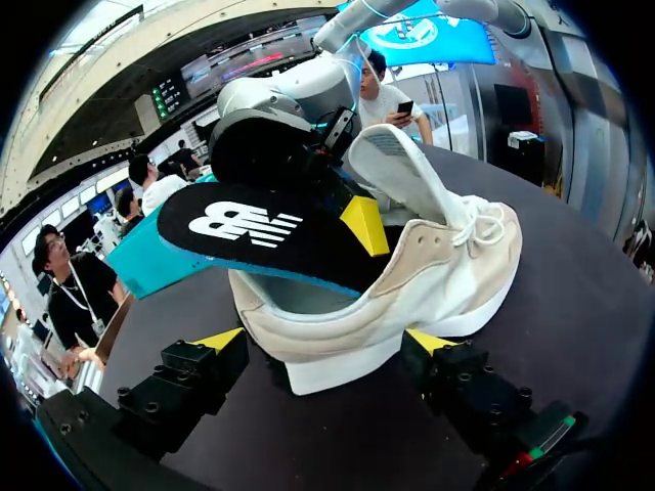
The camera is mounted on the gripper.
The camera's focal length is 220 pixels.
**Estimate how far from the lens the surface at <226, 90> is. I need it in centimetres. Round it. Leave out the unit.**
24

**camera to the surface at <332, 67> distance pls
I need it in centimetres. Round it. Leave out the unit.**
21

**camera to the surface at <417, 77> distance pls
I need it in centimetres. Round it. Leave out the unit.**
263

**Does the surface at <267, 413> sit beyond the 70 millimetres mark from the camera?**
Yes.

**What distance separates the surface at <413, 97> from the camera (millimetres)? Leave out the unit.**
3004

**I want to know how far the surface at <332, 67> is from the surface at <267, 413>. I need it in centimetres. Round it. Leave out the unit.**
40

